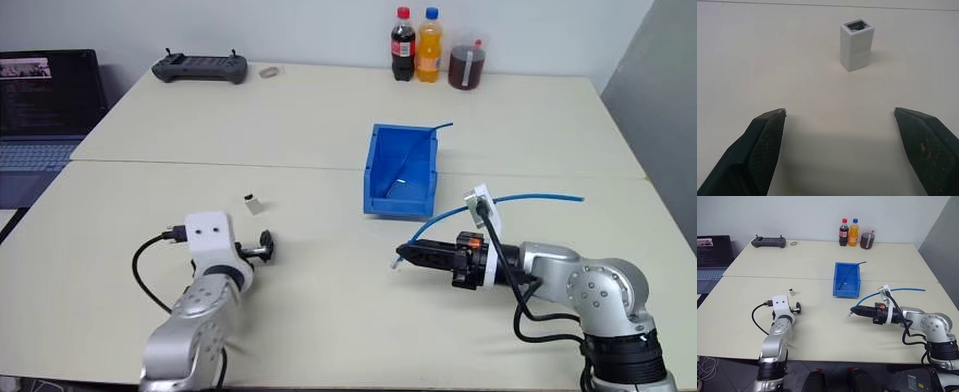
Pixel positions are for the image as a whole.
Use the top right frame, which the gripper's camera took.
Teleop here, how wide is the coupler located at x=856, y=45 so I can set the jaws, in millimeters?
About 23 mm.
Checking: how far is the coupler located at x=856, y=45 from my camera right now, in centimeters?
11.5 cm or so.
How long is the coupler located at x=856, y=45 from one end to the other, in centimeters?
Around 3.8 cm long.
